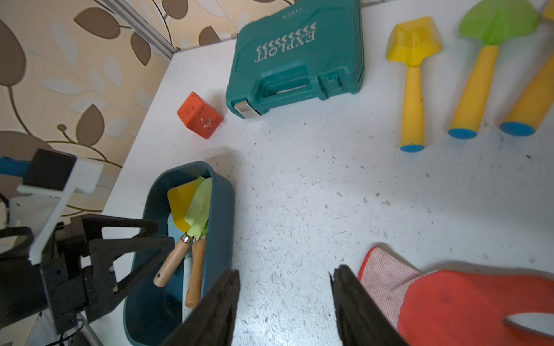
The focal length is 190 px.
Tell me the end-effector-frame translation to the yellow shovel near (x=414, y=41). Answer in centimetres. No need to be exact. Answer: 18 centimetres to the right, 12 centimetres up, 25 centimetres forward.
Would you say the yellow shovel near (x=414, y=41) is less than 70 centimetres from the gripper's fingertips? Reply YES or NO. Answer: YES.
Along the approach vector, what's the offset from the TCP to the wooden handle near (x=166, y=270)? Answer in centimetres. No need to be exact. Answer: ~15 centimetres.
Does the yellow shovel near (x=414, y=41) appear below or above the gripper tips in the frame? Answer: Above.
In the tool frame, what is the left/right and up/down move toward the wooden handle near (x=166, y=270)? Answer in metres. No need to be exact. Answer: 0.19 metres to the left, 0.19 metres down.
